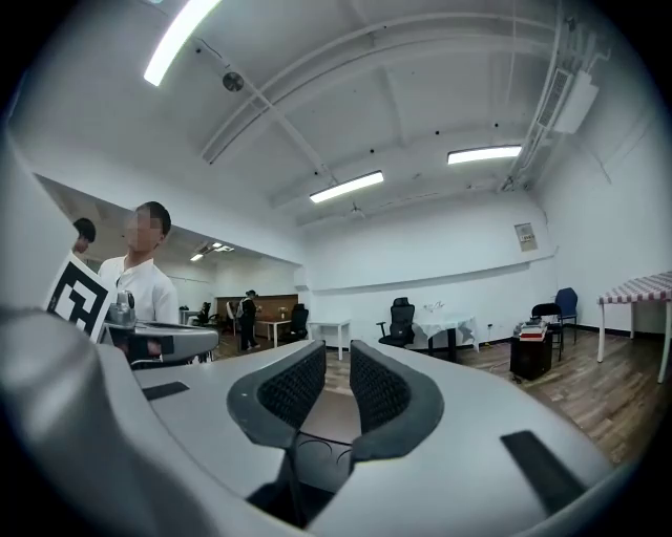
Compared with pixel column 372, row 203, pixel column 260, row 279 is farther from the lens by 6 feet.
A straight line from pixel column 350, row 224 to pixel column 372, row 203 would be 3 feet long.
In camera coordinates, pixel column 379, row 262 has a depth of 12 feet.
